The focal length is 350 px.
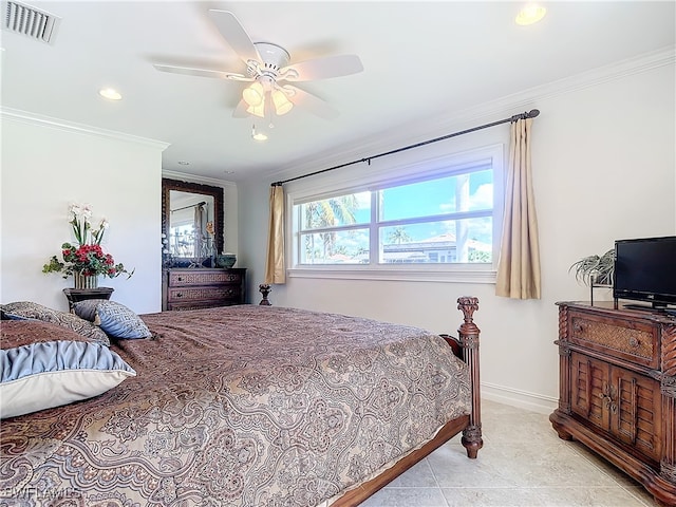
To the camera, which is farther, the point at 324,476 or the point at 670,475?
the point at 670,475

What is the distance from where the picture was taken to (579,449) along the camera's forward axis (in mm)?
2080

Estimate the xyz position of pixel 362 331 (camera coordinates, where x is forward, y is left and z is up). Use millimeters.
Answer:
(1909, -136, -426)

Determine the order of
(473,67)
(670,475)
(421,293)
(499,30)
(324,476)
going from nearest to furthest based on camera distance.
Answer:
(324,476), (670,475), (499,30), (473,67), (421,293)

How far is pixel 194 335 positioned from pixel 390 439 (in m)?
1.08

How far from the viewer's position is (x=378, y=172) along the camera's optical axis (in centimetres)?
384

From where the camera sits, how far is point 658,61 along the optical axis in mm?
2221

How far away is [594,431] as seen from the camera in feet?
6.42

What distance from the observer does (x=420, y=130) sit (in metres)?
3.41

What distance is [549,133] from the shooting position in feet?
8.79

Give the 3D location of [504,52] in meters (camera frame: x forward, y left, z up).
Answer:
(2.20, -1.05, 1.27)

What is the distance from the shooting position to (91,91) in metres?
2.71

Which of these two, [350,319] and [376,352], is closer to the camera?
[376,352]

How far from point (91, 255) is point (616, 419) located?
13.4 feet

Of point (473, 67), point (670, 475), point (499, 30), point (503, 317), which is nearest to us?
point (670, 475)

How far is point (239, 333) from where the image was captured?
187 cm

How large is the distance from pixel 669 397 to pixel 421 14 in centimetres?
220

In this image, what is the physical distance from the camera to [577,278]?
253cm

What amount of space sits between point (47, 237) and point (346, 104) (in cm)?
304

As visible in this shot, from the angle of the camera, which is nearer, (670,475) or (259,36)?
(670,475)

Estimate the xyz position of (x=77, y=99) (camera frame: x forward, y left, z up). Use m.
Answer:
(2.85, 2.13, 1.26)

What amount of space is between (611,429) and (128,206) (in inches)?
174

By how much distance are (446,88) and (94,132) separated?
337 cm
